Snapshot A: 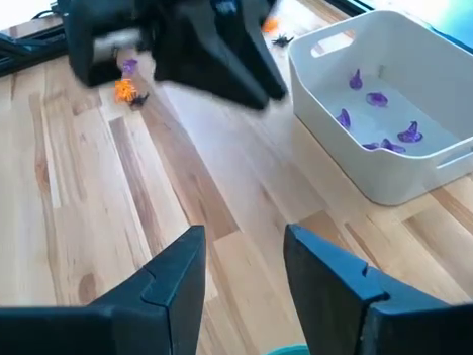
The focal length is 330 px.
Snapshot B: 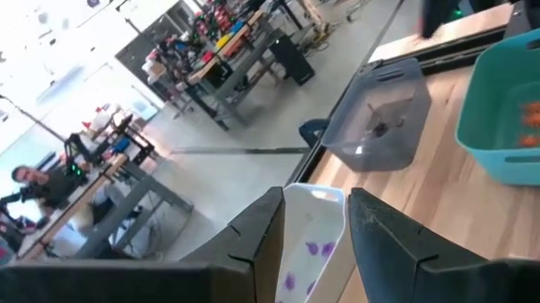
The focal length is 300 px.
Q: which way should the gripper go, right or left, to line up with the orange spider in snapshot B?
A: right
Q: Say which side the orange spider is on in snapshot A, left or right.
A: left
